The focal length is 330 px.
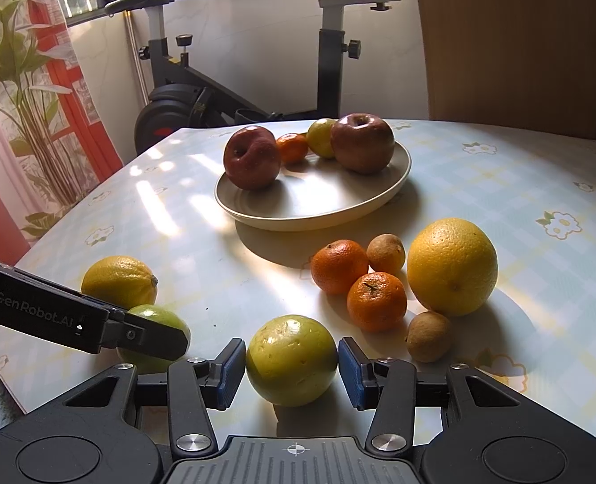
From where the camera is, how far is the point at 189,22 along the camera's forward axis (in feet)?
3.472

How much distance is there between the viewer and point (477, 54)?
1.256 feet

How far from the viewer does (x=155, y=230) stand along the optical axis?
1.128 feet

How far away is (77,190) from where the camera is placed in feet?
2.516

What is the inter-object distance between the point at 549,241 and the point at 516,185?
0.289 feet

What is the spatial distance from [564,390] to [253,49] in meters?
1.269

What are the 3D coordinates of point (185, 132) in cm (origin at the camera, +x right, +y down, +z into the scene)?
(-24.0, -23.9, 66.4)

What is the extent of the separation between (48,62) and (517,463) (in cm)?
103.7

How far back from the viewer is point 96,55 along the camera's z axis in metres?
1.004

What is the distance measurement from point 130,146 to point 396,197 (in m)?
1.303

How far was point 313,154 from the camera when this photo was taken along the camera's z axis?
390 mm

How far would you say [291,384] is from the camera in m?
0.126

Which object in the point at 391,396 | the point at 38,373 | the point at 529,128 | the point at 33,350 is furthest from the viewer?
the point at 529,128

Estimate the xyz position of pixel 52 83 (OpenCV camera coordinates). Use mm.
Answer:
(-644, -440, 630)

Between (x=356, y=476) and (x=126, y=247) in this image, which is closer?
(x=356, y=476)

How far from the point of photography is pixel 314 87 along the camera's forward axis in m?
1.096

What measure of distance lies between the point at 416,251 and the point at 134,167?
0.540 metres

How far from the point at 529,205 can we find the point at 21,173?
3.179 feet

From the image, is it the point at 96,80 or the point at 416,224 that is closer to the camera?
the point at 416,224

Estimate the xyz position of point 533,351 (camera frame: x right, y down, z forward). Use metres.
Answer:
(0.137, 0.060, 0.150)

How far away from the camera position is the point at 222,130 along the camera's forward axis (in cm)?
58.6

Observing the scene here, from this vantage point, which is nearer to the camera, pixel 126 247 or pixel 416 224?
pixel 416 224

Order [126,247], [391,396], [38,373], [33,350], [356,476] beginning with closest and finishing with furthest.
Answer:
[356,476] < [391,396] < [38,373] < [33,350] < [126,247]
